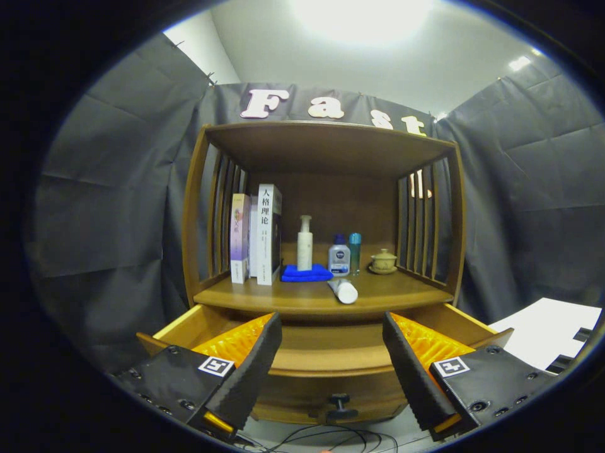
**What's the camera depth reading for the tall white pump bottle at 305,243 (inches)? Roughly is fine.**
23

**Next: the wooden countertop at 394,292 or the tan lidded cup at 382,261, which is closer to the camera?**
wooden countertop

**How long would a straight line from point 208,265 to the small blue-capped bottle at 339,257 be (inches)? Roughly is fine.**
14

